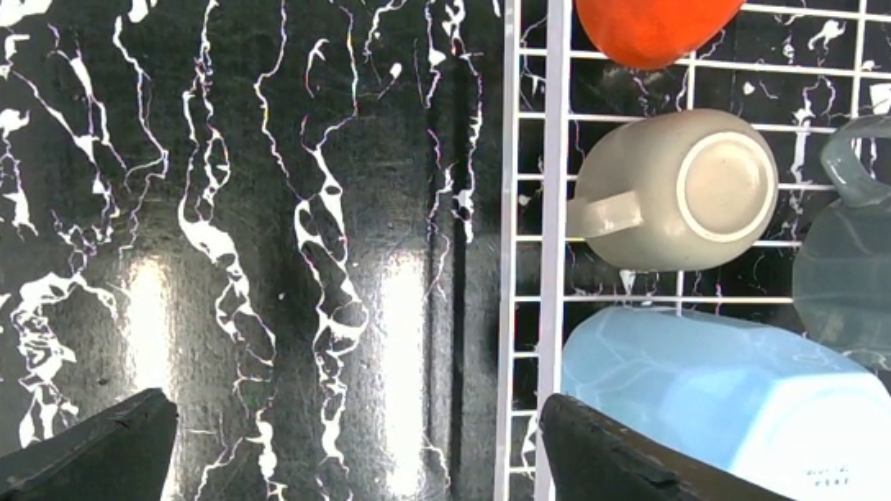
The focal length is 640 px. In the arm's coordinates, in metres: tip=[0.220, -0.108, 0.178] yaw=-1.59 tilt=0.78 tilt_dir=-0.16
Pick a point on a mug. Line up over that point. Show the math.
Mug: at (678, 190)
Going straight down, the gripper lands at: (316, 325)
Offset right in the image ≈ 0.125 m
Offset up in the image ≈ 0.059 m
Image right, in the arm's axes = (cos(yaw), sin(yaw)) = (cos(-1.59), sin(-1.59)) = (-0.019, -1.000)
Image up, in the arm's axes = (-sin(yaw), cos(yaw)) = (1.000, -0.019)
Move = offset right * image right + offset up * image up = 0.125 * (-0.019, -1.000) + 0.059 * (1.000, -0.019) = (0.057, -0.126) m
New position = tip + move = (0.220, -0.108) + (0.057, -0.126) = (0.277, -0.234) m
Length of the move = sqrt(0.057^2 + (-0.126)^2) = 0.138 m
Lined up already (within 0.02 m)? 0.138 >= 0.02, so no
